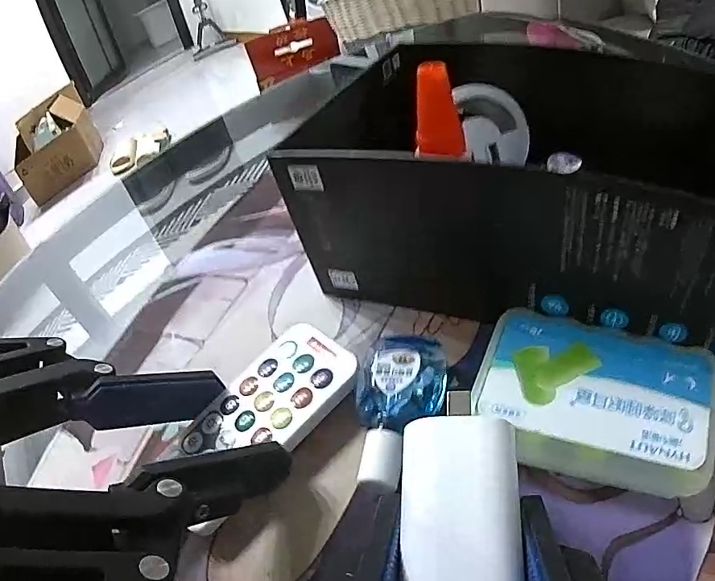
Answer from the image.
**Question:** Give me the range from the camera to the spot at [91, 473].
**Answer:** Roughly 7.3 in.

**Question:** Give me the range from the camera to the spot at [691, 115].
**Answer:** Roughly 6.9 in.

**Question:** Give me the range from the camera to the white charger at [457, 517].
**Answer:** Roughly 3.7 in.

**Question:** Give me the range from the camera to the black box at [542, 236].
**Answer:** Roughly 5.5 in.

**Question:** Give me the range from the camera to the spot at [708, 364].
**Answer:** Roughly 5.0 in.

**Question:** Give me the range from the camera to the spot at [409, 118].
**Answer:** Roughly 9.3 in.

